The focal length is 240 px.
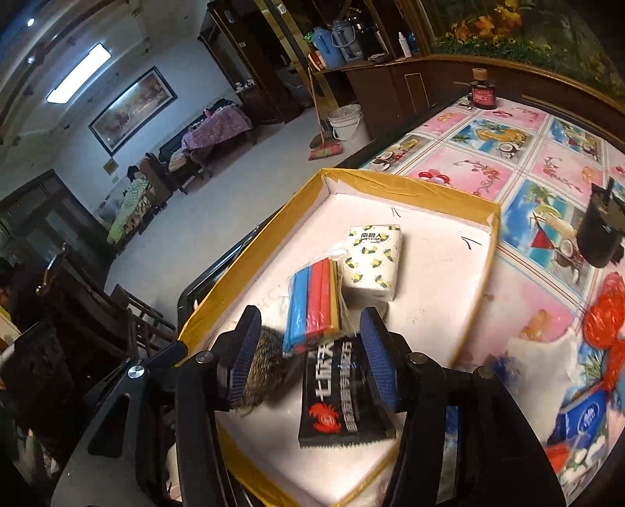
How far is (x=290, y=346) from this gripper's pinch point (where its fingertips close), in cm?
5.1

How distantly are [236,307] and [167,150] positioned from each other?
4.78 meters

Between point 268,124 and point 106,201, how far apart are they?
3.56 m

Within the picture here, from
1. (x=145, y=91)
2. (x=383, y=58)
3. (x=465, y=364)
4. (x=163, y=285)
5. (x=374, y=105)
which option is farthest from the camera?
(x=145, y=91)

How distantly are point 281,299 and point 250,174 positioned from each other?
2.62 meters

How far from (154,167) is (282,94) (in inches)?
98.69

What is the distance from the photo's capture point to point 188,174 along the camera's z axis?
3.50 metres

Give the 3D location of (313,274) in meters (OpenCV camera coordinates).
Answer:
(0.003, 0.017, 0.206)

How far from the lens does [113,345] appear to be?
0.69 m

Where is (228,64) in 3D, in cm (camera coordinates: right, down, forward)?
(-155.7, -368.1, 335.9)

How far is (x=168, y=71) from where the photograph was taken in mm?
3059

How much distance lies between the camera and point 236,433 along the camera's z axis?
0.17m

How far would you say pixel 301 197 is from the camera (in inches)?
11.83

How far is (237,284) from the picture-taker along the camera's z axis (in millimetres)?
269

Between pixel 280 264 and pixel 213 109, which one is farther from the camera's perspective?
pixel 213 109

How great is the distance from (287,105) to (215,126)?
116.5 centimetres

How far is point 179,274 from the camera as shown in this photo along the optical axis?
200.8 cm

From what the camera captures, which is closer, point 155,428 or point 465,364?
point 155,428

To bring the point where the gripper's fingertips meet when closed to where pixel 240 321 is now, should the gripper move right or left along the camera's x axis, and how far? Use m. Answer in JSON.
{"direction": "left", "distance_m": 0.032}

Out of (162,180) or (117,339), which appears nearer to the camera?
(117,339)

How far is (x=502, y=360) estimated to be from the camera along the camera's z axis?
0.426ft

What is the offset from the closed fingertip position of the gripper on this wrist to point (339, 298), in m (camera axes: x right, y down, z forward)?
(0.022, -0.003, 0.052)

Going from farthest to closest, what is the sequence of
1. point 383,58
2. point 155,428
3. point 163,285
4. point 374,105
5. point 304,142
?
point 304,142 > point 163,285 > point 374,105 > point 383,58 > point 155,428

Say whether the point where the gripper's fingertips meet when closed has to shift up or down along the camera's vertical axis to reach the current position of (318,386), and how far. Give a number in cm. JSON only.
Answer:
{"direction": "down", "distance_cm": 5.4}

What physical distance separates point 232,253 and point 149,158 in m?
4.28

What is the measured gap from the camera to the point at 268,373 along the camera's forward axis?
16.5 cm

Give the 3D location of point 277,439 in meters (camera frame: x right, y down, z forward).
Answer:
(-0.027, 0.158, 0.160)
